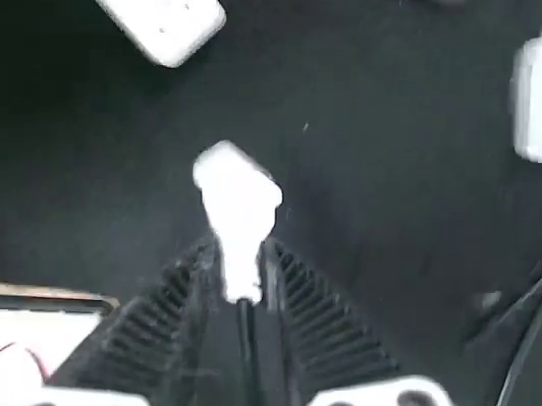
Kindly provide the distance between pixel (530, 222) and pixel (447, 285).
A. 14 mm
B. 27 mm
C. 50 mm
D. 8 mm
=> C
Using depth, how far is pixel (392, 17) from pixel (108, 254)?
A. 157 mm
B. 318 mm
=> A
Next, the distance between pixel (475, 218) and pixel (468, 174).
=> 23 mm
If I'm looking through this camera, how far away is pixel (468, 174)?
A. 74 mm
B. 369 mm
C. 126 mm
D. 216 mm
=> D
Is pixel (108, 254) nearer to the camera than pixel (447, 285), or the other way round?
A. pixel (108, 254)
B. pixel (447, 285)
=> A
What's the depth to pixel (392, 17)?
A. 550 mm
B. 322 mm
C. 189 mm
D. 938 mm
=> C
